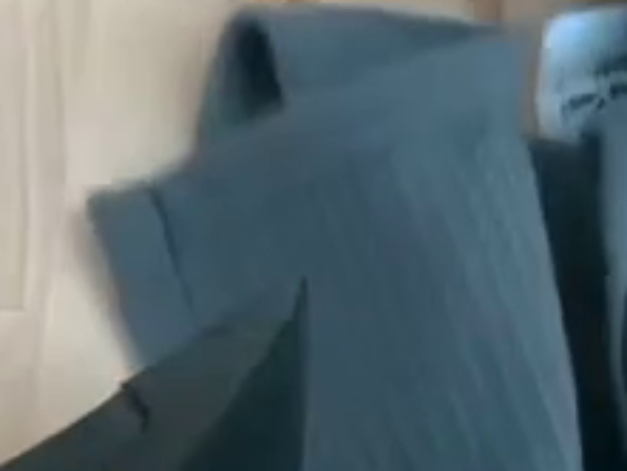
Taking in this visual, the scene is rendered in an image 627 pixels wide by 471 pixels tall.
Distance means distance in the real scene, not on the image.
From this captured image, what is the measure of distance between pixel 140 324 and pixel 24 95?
0.148 ft

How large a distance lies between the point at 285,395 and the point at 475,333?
6.7 cm

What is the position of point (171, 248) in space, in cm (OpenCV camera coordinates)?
(-2.4, 0.2, 16.4)

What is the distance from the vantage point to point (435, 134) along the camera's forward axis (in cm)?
15.5

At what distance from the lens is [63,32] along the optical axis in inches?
6.68

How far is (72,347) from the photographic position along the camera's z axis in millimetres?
159

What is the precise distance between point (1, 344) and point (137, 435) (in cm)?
9.4

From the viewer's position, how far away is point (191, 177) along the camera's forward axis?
16.4 centimetres

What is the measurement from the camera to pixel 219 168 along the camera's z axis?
0.163 meters

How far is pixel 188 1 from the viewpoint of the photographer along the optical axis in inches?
7.10

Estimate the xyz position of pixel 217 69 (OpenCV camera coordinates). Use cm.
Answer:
(-1.8, -3.2, 17.9)

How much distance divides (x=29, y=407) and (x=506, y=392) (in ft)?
0.252

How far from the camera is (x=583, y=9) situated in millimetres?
220

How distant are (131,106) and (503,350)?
0.263 ft

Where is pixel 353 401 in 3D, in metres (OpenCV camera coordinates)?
(0.007, 0.027, 0.154)

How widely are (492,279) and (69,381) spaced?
2.82 inches

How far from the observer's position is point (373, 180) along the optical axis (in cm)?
15.6

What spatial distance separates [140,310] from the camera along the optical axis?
163 millimetres
